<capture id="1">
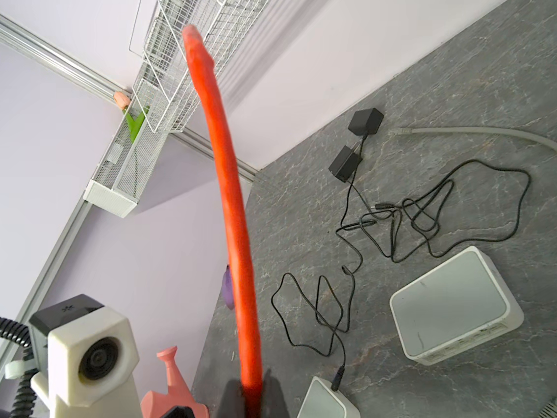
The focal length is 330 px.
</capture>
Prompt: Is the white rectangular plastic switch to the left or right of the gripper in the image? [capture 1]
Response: Right.

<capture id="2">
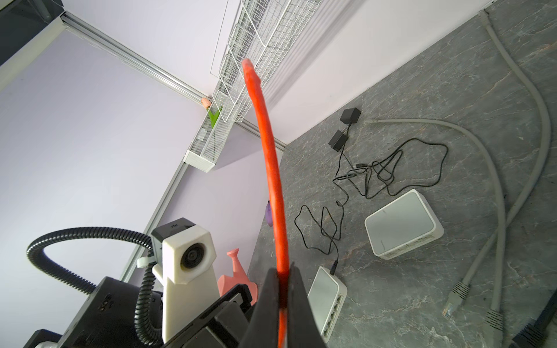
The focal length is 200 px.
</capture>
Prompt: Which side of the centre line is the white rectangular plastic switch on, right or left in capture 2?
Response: Right.

